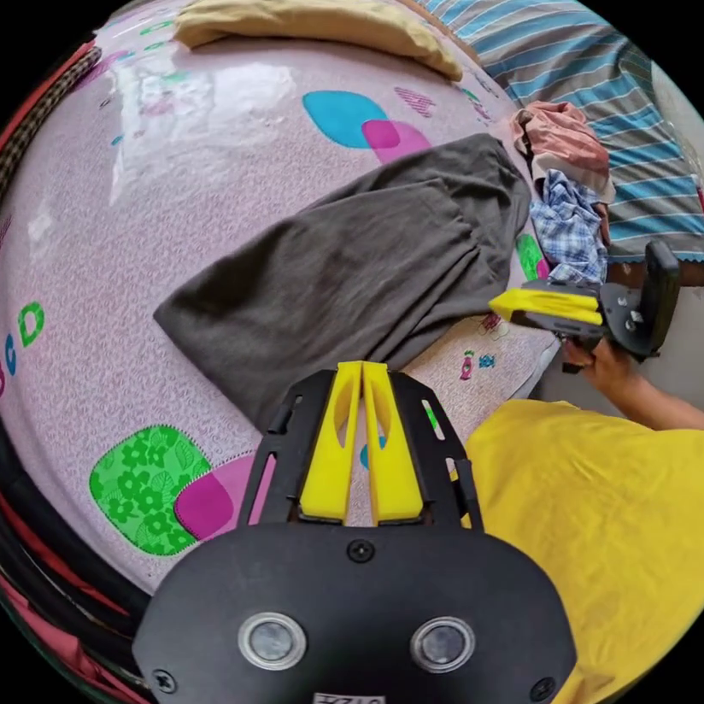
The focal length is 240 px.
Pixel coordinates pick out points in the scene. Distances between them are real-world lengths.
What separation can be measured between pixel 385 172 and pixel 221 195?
7.69 inches

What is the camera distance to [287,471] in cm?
6.8

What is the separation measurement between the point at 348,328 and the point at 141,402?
21.1 centimetres

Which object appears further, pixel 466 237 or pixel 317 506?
pixel 466 237

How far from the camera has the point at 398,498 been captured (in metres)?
0.06

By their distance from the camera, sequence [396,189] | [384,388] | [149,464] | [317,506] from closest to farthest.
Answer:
[317,506] < [384,388] < [149,464] < [396,189]

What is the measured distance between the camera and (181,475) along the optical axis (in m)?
0.18

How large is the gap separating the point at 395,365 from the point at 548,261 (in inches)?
21.72

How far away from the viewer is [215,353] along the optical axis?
0.18 meters

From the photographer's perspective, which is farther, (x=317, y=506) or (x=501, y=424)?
(x=501, y=424)

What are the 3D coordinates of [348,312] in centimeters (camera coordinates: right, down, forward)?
(-0.4, -3.9, 23.4)

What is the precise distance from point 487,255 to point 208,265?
0.36m

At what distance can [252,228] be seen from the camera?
0.21 metres

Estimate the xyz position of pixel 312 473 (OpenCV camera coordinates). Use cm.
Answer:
(-1.3, 3.8, 6.9)

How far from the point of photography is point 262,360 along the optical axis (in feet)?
0.66

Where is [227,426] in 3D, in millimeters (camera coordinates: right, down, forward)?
(-115, 67, 198)

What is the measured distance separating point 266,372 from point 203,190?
196 millimetres

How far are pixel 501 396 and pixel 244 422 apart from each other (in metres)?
0.39

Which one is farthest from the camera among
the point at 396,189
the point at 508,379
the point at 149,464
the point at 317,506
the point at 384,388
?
the point at 508,379

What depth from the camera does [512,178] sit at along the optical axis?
36.8 centimetres

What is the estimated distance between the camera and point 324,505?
0.06m

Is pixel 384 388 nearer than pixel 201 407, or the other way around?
pixel 384 388

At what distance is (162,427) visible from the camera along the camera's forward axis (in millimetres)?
174
